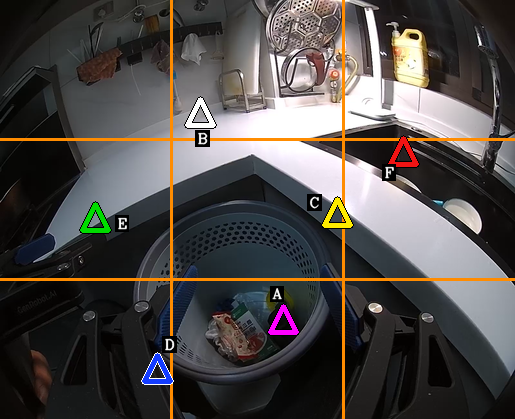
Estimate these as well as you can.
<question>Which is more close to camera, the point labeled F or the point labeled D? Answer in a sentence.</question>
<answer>Comparing the point labeled F and the point labeled D, the smaller distance from the camera belongs to the point labeled D.</answer>
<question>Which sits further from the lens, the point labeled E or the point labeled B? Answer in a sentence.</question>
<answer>As for the point labeled B and the point labeled E, the farther away is the point labeled B.</answer>
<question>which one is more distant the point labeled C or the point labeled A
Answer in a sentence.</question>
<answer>For the point labeled C versus the point labeled A, the deeper object is the point labeled A.</answer>
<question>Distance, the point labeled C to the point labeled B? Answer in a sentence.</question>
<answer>As the crow flies, the point labeled C to the point labeled B is 77.5 cm.</answer>
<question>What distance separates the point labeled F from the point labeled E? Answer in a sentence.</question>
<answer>Measured point to point, the point labeled F and the point labeled E are 76.4 cm apart.</answer>
